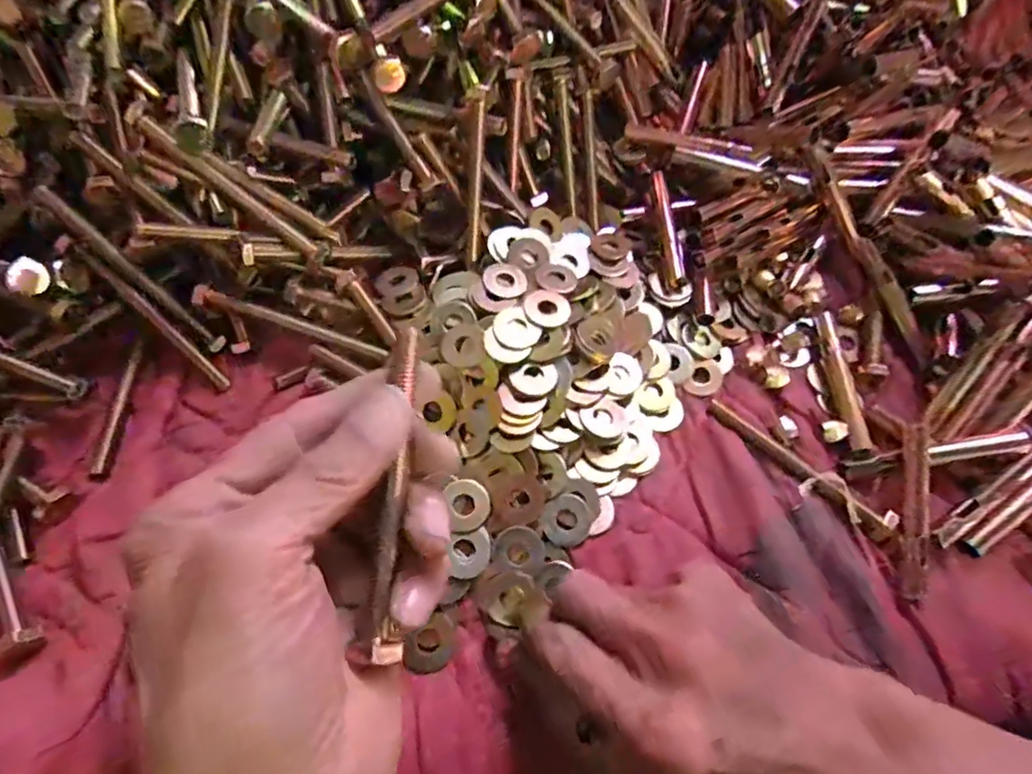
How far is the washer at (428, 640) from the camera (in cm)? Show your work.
Opposite edges: (435, 611), (435, 673)
Physical span ≈ 2.8 cm
Apparent span = 673 − 611 = 62 px
Focal length ≈ 580 px
Distance from the camera = focal length × physical span / apparent span = 580 × 2.8 / 62 = 26.2 cm
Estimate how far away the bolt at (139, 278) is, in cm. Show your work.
Opposite edges: (35, 188), (218, 349)
Physical span ≈ 12.5 cm
Apparent span = √((218 − 35)² + (349 − 188)²) = 244 px
Distance from the camera = focal length × physical span / apparent span = 580 × 12.5 / 244 = 29.7 cm
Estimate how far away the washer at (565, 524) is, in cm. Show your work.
Opposite edges: (565, 493), (565, 548)
Physical span ≈ 2.7 cm
Apparent span = 548 − 493 = 55 px
Distance from the camera = focal length × physical span / apparent span = 580 × 2.7 / 55 = 28.5 cm
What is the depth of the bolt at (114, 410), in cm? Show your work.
Opposite edges: (142, 341), (95, 480)
Physical span ≈ 7.7 cm
Apparent span = √((142 − 95)² + (480 − 341)²) = 147 px
Distance from the camera = focal length × physical span / apparent span = 580 × 7.7 / 147 = 30.4 cm
